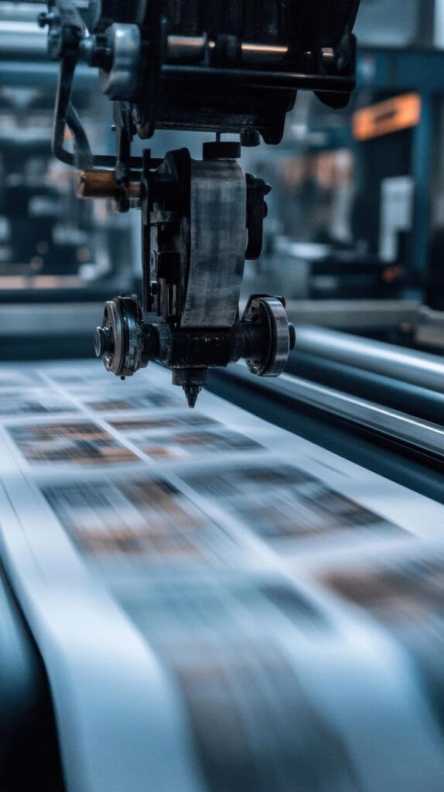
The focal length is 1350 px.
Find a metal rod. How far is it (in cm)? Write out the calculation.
Position in the image: (263, 77)
Endpoints: (162, 69), (354, 84)
Apparent span = sqrt((354 - 162)**2 + (84 - 69)**2) = 193 px
Real span ~ 14.5 cm
Depth = focal length * real span / apparent span = 1350 * 14.5 / 193 = 101.4 cm
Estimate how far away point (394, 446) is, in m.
1.334
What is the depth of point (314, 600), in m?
0.957
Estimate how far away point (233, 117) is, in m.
1.054
